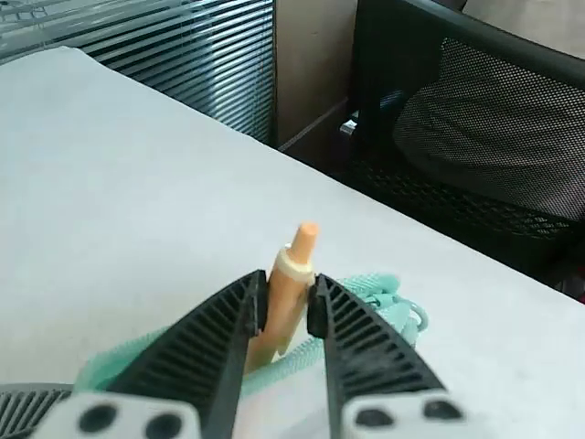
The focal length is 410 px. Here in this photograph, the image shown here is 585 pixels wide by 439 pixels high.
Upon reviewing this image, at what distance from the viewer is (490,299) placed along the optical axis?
41.5cm

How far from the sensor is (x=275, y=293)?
0.474 ft

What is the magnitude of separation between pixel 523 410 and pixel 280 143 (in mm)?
1135

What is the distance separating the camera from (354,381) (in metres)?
0.087

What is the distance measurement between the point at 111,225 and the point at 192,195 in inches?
3.34

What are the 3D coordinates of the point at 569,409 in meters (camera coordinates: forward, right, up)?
(0.352, 0.231, -0.163)

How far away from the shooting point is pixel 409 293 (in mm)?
404

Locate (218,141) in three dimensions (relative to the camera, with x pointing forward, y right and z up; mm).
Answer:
(508, -101, 97)

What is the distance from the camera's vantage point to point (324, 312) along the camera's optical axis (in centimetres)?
12.5

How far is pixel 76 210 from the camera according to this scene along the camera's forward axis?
40.8 centimetres

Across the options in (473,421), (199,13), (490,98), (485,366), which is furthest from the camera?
(199,13)

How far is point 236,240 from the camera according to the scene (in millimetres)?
413

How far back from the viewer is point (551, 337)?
0.397 metres

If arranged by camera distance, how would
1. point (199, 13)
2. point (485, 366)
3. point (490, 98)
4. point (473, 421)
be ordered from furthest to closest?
point (199, 13)
point (490, 98)
point (485, 366)
point (473, 421)

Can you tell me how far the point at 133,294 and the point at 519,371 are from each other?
1.139 ft

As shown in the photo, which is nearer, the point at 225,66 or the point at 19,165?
the point at 19,165

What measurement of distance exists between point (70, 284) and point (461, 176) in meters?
0.578

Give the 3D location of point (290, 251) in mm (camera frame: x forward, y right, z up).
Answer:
(142, -4, -11)

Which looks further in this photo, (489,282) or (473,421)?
(489,282)

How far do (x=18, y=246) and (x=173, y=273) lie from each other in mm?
140

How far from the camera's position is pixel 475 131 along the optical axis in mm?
649

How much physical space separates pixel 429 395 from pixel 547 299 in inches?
16.60
